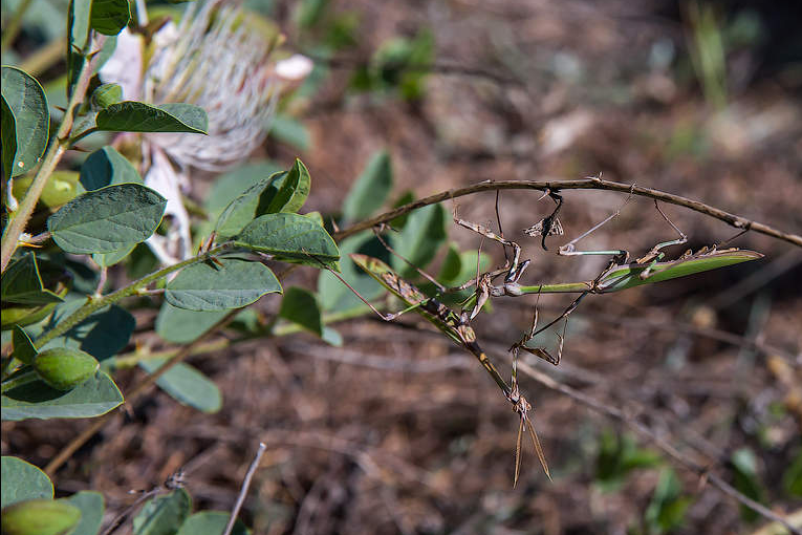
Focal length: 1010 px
Query: From this vantage point, how far off is the camouflaged mantis on branch at column 463, row 340, in mm?
Result: 205 mm
Query: What is the true 3D distance from the green stem at column 123, row 293 to the oval green leaf at column 107, row 218, in mm?
Result: 15 mm
Query: How long is the oval green leaf at column 107, row 218 physically, in mm?
Result: 24 mm
